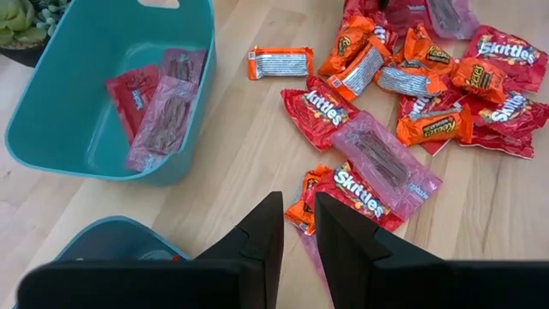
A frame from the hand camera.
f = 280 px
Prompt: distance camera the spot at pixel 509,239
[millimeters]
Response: Roughly 263 mm from the viewpoint.

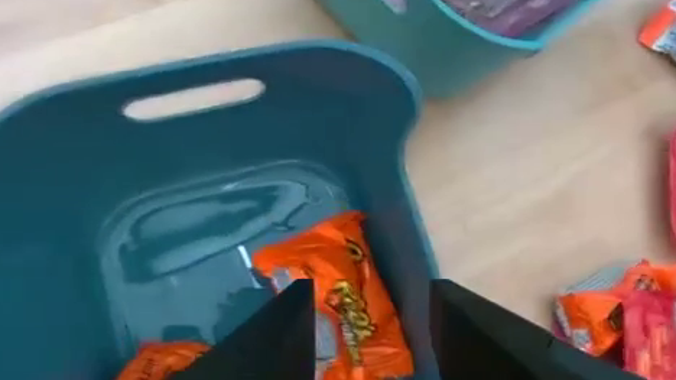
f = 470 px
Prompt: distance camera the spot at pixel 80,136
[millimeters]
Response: Roughly 153 mm from the viewpoint.

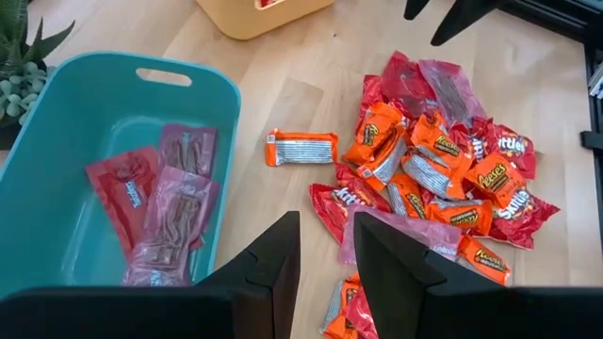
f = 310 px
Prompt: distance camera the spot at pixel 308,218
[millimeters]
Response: Roughly 309 mm from the viewpoint.

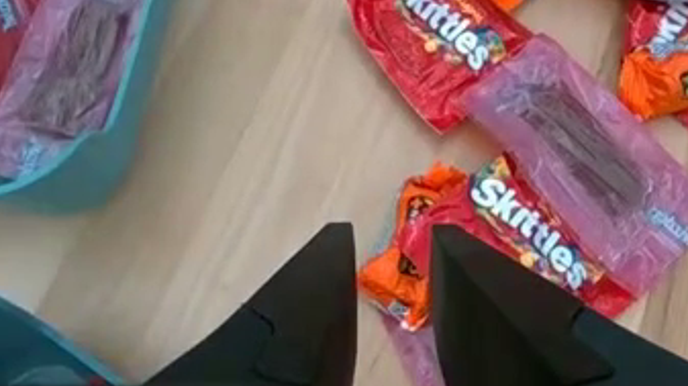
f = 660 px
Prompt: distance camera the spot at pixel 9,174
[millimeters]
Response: Roughly 285 mm from the viewpoint.

